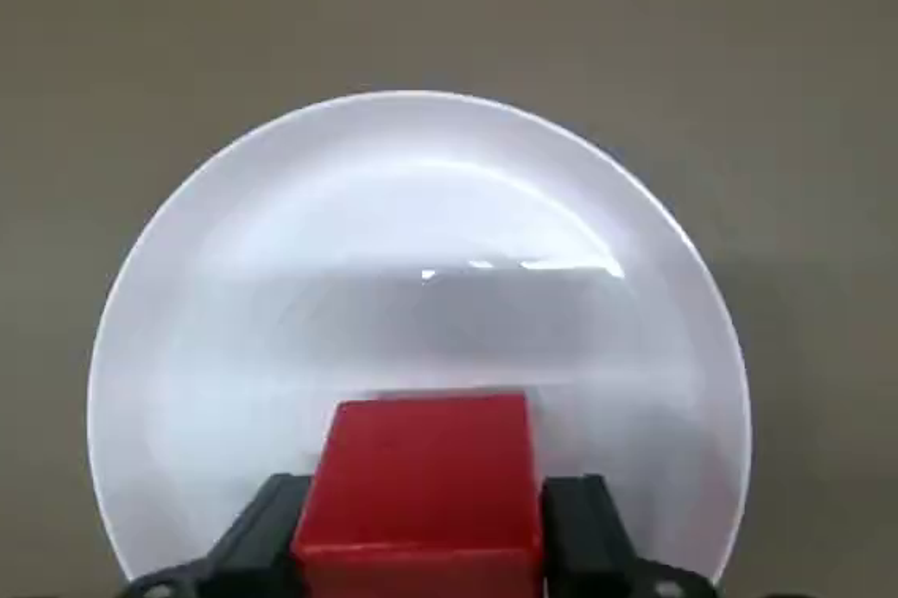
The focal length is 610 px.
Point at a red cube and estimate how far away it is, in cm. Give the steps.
Pixel: (426, 507)
Endpoints: (294, 536), (541, 536)
Apparent size = 541 - 294 = 247 px
Physical size ≈ 4.6 cm
Distance from the camera = focal length * physical size / apparent size = 610 * 4.6 / 247 = 11.4 cm
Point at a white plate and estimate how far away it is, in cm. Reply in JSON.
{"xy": [426, 222], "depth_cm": 17.6}
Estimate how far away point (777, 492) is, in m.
0.18
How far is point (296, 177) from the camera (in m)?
0.18
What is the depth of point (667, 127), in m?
0.18
